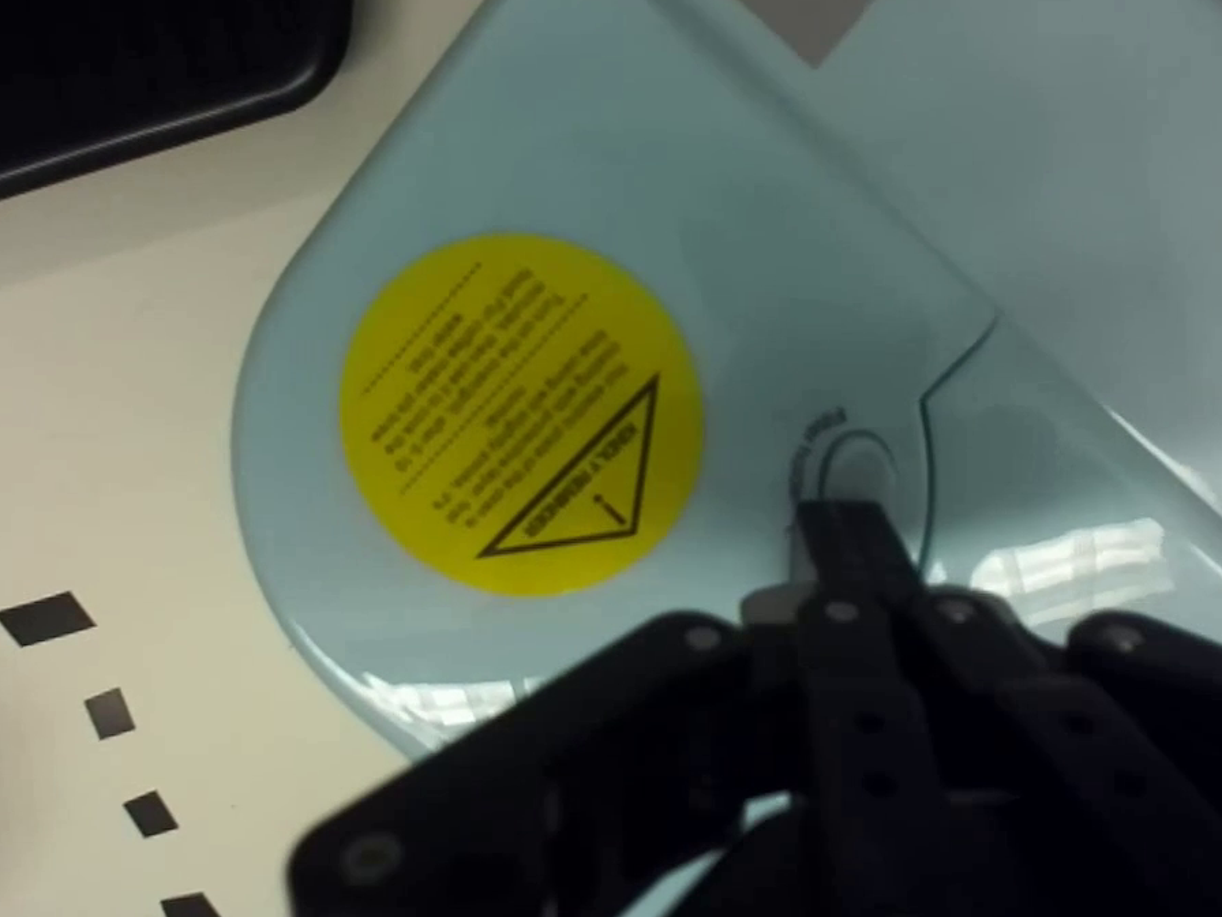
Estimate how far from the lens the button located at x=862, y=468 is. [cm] 17.6 cm.
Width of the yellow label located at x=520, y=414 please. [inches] 2.6 in.
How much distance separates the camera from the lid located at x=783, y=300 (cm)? 17.1 cm.
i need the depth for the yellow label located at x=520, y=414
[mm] 180 mm.
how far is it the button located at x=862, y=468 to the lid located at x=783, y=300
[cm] 3.3 cm.
